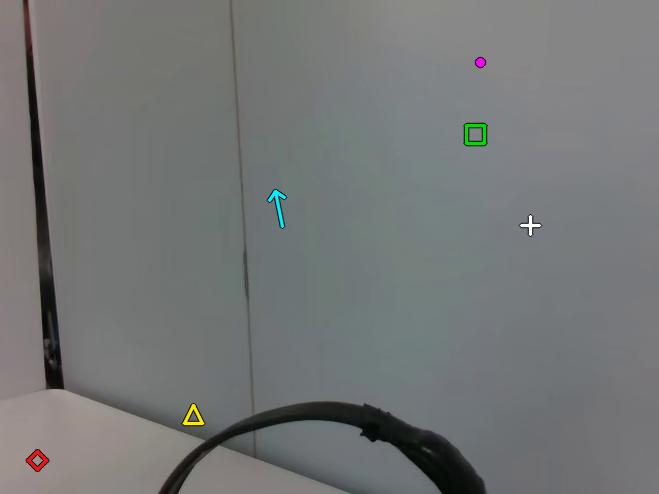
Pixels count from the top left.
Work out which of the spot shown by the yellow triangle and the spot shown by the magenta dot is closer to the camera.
spot shown by the magenta dot
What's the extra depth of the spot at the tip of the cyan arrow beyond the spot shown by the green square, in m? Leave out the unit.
0.128
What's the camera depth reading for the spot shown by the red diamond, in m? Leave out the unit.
0.622
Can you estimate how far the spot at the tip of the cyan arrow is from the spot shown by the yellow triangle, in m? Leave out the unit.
0.285
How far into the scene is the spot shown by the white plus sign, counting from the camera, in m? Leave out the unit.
0.436
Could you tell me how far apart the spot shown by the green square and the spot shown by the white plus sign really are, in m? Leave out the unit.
0.077
